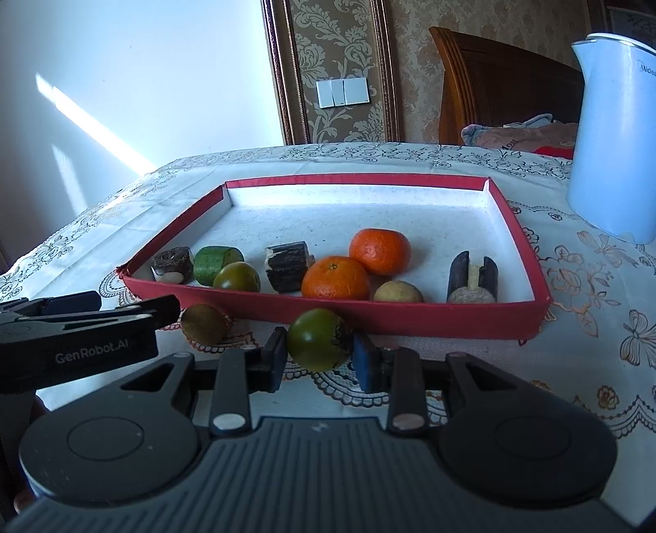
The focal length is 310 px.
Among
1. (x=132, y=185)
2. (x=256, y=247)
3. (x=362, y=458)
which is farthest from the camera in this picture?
(x=132, y=185)

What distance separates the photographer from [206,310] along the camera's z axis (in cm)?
18.5

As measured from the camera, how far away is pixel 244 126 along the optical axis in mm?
879

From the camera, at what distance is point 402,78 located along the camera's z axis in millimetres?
957

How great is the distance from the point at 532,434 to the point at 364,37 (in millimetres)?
1079

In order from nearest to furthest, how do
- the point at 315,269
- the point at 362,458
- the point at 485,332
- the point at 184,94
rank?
the point at 362,458 < the point at 485,332 < the point at 315,269 < the point at 184,94

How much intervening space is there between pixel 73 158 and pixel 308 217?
94.3 centimetres

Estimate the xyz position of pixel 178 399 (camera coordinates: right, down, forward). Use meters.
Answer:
(-0.035, 0.035, 0.065)

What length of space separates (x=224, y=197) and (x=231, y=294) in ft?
0.704

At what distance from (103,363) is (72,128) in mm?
1026

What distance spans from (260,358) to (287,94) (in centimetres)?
89.4

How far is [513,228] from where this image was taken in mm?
210

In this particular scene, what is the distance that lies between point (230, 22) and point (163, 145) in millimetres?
445

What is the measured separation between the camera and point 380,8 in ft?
2.473

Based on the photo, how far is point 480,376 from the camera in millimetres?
73

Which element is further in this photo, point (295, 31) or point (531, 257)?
point (295, 31)

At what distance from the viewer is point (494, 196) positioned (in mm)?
260

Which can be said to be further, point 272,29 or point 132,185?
point 272,29

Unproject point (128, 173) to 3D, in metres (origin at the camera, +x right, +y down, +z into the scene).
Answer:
(-0.627, -0.284, 0.832)

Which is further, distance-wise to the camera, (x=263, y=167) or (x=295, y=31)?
(x=295, y=31)

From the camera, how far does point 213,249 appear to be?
23.5 centimetres

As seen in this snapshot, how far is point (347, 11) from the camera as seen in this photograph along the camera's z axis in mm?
735

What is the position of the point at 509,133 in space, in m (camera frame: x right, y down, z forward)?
(0.676, -0.451, 0.865)
